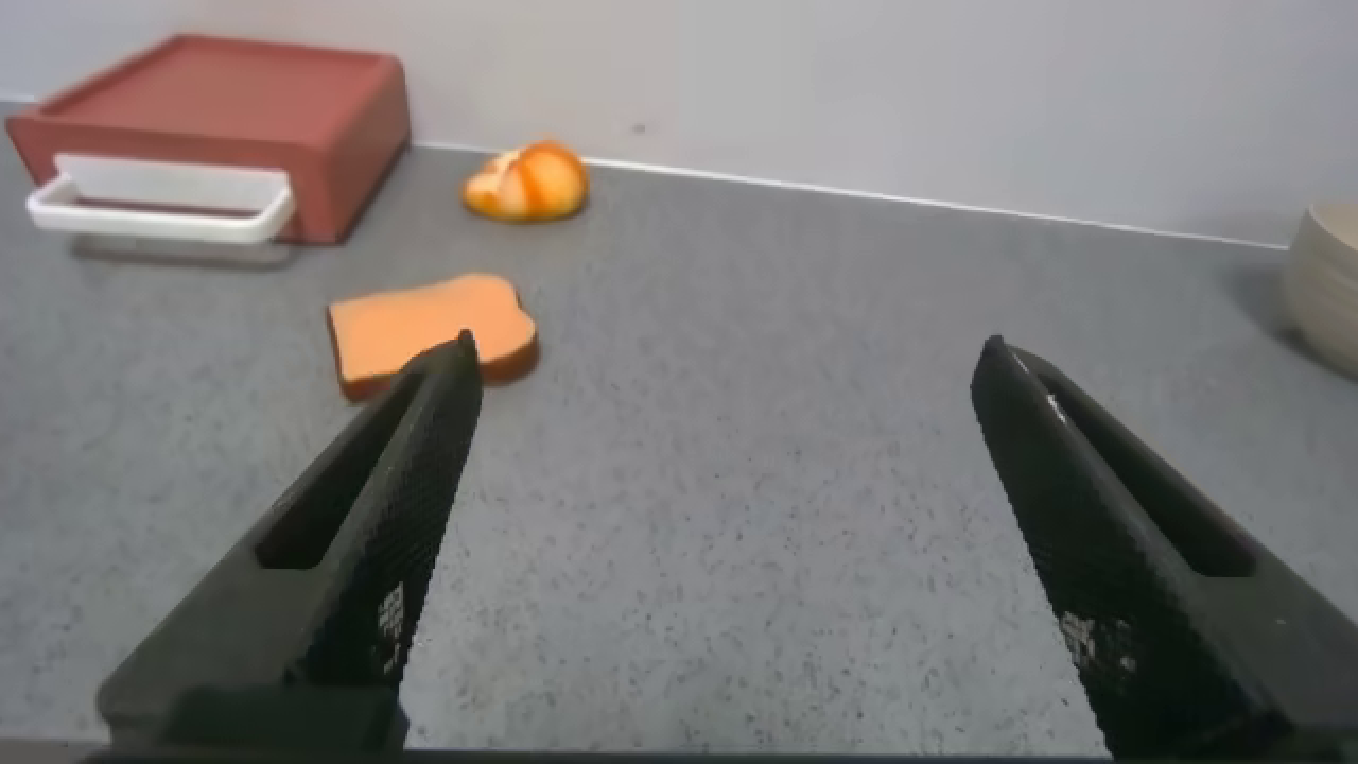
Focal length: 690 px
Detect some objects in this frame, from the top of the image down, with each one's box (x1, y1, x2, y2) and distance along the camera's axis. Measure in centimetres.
red box with white handle: [6, 34, 410, 244]; 45.6 cm
orange bread roll: [463, 140, 588, 221]; 56.0 cm
beige bowl: [1284, 204, 1358, 376]; 52.4 cm
bread slice: [329, 274, 537, 401]; 40.9 cm

